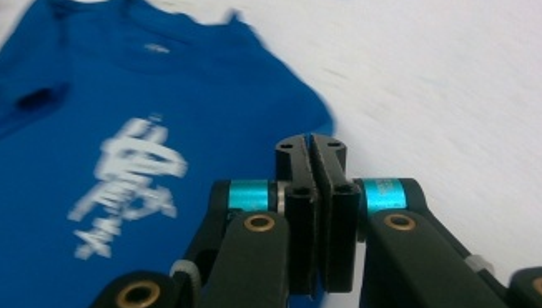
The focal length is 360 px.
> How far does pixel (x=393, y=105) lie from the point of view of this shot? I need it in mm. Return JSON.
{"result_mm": 200}
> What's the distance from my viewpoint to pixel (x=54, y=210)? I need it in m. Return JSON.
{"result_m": 0.214}
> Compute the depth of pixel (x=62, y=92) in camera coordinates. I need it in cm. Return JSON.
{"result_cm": 27.8}
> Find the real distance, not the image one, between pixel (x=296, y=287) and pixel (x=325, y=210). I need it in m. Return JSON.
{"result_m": 0.020}
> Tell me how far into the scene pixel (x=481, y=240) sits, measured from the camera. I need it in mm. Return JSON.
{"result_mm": 148}
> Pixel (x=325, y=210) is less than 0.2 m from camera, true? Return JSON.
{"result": true}
